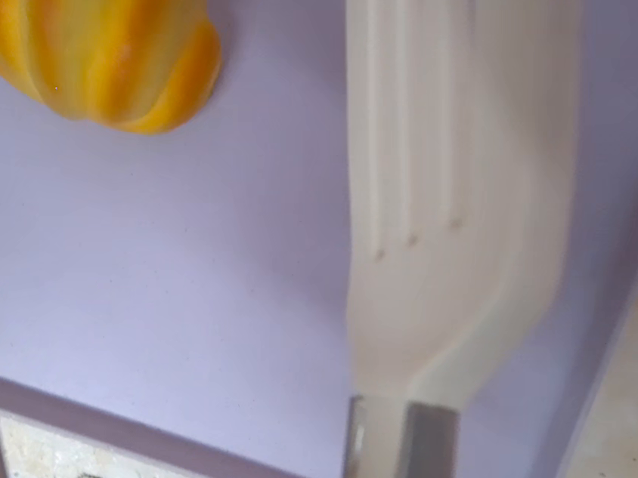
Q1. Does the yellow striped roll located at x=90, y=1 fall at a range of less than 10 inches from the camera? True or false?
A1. true

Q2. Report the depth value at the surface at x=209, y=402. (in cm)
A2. Around 19.8 centimetres.

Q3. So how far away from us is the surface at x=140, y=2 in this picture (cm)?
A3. Close to 15.5 centimetres.

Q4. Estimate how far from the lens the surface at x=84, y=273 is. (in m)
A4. Its depth is about 0.187 metres.

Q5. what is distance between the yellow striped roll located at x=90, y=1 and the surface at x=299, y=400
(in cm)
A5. approx 15.2 centimetres

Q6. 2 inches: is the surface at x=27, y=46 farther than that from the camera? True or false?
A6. true

